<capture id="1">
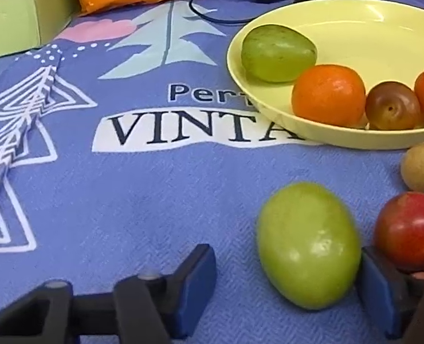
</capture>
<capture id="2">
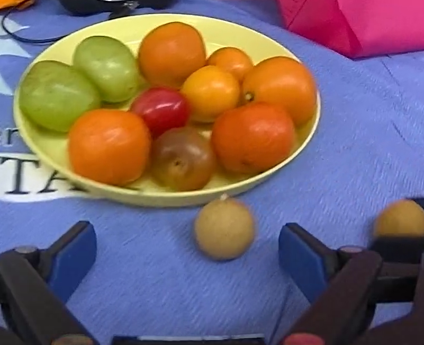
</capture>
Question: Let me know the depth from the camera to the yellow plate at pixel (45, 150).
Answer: ~0.201m

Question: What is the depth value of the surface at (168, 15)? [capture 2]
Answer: ~0.316m

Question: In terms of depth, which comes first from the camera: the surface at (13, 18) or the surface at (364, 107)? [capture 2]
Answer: The surface at (364, 107)

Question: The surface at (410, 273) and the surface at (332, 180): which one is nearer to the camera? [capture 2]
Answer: The surface at (410, 273)

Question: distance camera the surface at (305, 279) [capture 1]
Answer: ~0.137m

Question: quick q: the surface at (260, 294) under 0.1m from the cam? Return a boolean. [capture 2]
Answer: False

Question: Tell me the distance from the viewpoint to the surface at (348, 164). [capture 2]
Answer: ~0.229m

